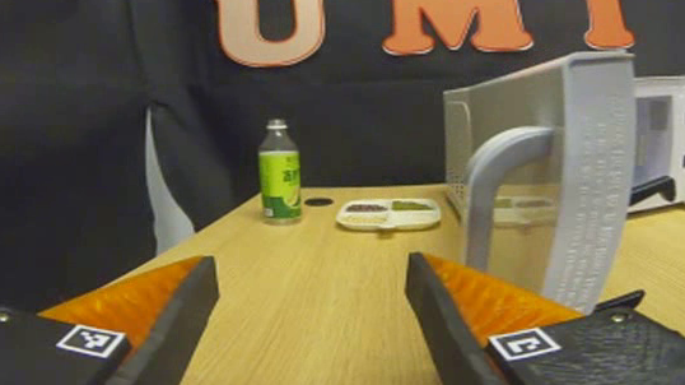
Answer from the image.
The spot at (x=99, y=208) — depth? approx. 88.4cm
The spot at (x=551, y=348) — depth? approx. 8.2cm
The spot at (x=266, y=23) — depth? approx. 96.1cm
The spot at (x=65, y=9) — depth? approx. 72.9cm
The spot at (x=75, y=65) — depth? approx. 77.7cm
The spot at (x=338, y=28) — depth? approx. 94.3cm
